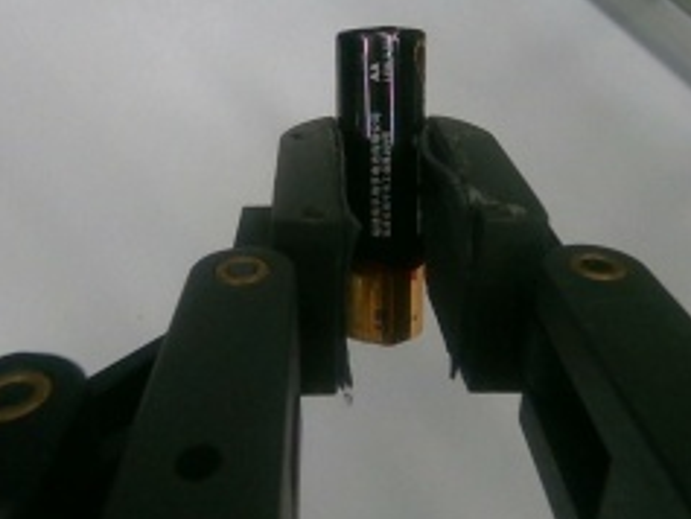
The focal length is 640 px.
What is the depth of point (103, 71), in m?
0.19
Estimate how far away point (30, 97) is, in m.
0.19
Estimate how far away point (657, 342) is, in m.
0.06
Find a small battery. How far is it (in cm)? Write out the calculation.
Location: (380, 53)
Opposite edges: (380, 27), (380, 342)
Size in the image = 342 - 27 = 315 px
Real size ≈ 4.6 cm
Distance = focal length · real size / size in the image = 640 · 4.6 / 315 = 9.3 cm
